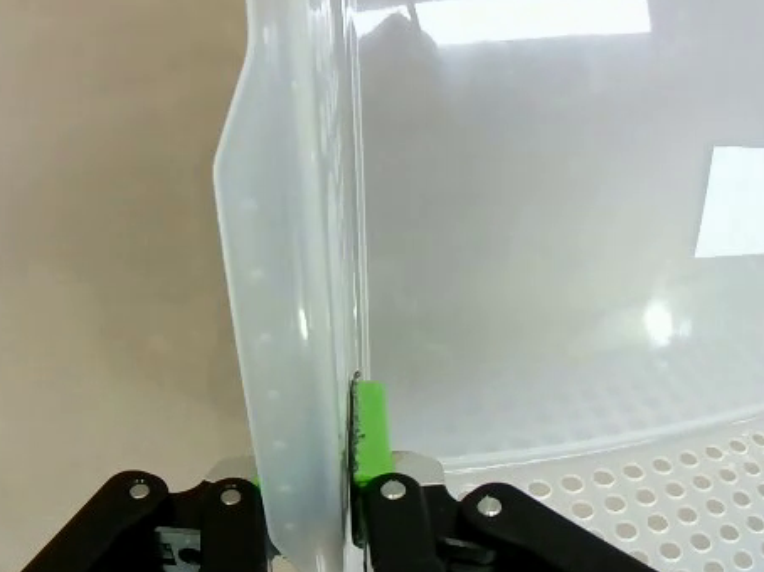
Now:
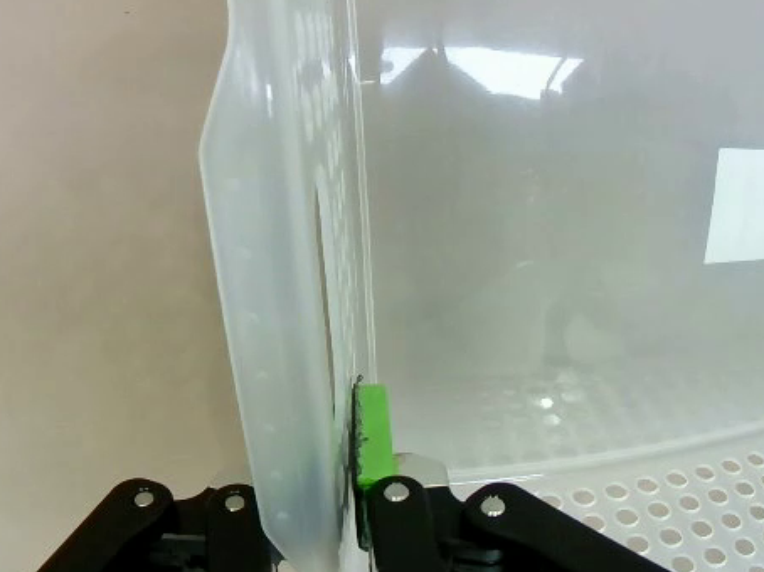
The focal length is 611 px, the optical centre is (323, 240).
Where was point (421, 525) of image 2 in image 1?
on the gripper
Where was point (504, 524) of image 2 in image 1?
on the gripper
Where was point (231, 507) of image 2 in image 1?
on the gripper
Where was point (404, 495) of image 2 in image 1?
on the gripper
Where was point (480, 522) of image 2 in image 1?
on the gripper
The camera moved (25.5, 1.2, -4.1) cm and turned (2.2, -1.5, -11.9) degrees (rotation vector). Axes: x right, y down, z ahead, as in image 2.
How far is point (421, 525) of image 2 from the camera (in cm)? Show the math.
Same point in image 1: it moves with the camera, so can't triangulate
Depth ≈ 9.1 cm
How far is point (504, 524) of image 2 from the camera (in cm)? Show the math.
Same point in image 1: it moves with the camera, so can't triangulate
Depth ≈ 8.9 cm
